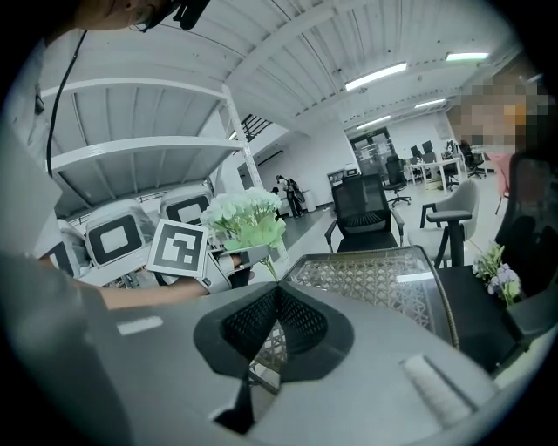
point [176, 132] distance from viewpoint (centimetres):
81
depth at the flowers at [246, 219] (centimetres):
24
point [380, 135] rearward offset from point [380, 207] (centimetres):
264
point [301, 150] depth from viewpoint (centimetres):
409
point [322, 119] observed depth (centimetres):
325
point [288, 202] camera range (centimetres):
420
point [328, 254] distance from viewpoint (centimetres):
68
